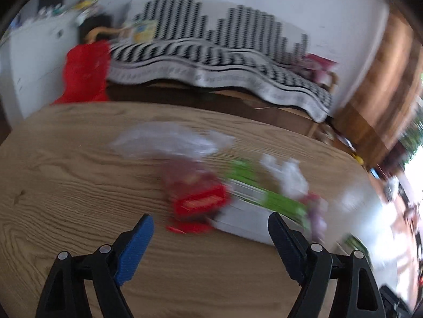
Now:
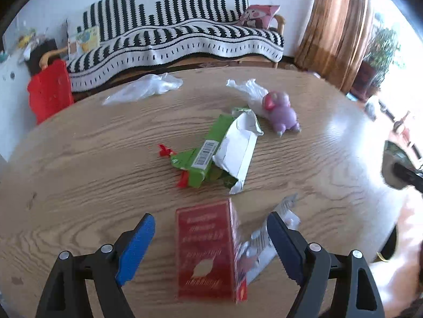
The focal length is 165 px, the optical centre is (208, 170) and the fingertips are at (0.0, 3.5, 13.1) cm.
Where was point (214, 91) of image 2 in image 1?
[243, 156]
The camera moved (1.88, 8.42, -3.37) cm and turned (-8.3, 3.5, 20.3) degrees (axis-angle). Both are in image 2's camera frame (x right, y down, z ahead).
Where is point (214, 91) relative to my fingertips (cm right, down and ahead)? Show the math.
In image 1: (243, 156)
Lens distortion: too large to triangulate
Depth by eye ≈ 31.3 cm
Right of the camera ≈ 1.1 cm
Down from the camera ≈ -16.2 cm
From the fingertips = (right, down, depth) - fingertips = (1.1, -16.2, 31.3) - (0.0, 3.5, 13.1) = (1.1, -19.7, 18.2) cm
Would closing now pinch that exact spot? no
